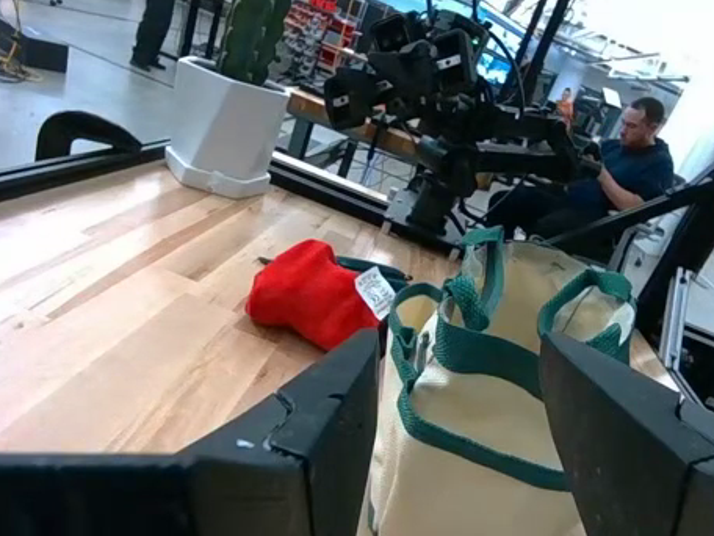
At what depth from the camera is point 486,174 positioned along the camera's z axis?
732 mm

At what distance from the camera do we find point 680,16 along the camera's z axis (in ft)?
10.58

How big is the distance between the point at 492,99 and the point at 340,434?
631 millimetres

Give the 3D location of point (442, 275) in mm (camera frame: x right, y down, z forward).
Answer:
(115, 10, 670)

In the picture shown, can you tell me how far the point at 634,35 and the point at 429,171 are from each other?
354.3 centimetres

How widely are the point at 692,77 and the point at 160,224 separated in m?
3.98

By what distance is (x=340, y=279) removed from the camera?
0.41 meters

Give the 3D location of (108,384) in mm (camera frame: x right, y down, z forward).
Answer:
(-149, 71, 324)

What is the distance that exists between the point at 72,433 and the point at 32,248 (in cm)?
20.6

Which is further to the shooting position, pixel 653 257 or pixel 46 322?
pixel 653 257

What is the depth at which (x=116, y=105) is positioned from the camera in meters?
3.68

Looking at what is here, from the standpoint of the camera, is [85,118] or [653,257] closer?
[85,118]

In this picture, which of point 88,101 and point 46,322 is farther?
point 88,101

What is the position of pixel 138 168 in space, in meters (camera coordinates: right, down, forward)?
(-0.265, -0.122, 0.655)

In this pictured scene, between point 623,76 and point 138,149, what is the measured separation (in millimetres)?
3762

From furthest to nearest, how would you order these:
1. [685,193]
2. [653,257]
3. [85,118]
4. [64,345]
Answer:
[653,257] > [685,193] > [85,118] > [64,345]

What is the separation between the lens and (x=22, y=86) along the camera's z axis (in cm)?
351.0

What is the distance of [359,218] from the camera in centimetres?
76.9

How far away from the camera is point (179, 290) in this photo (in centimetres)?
44.1

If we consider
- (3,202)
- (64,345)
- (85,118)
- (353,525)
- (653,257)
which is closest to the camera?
(353,525)

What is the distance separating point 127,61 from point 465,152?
15.563ft

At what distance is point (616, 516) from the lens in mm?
70

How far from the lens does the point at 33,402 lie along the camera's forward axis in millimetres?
297
